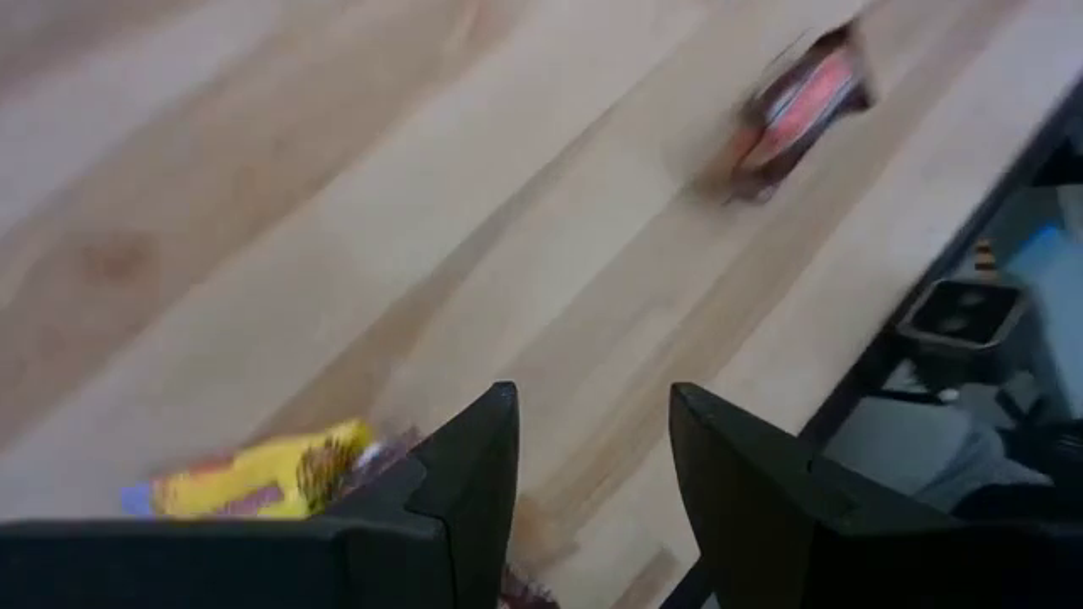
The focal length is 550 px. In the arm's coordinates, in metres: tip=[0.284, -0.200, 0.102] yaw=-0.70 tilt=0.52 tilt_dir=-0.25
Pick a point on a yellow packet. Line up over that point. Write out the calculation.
Yellow packet: at (252, 477)
Where the gripper would land: (445, 328)
Offset right in the picture ≈ -0.066 m
Offset up in the picture ≈ -0.043 m
Picture right, in the arm's axes = (cos(yaw), sin(yaw)) = (cos(-0.70), sin(-0.70)) = (0.765, -0.644)
Picture up, in the arm's axes = (-sin(yaw), cos(yaw)) = (0.644, 0.765)
Move = offset right × picture right + offset up × picture up = -0.066 × (0.765, -0.644) + (-0.043) × (0.644, 0.765) = (-0.078, 0.010) m
New position = tip + move = (0.284, -0.200) + (-0.078, 0.010) = (0.206, -0.190) m
Distance to move = √((-0.078)² + 0.010²) = 0.079 m
Lined up before the move (within 0.02 m)? 0.079 ≥ 0.02, so no
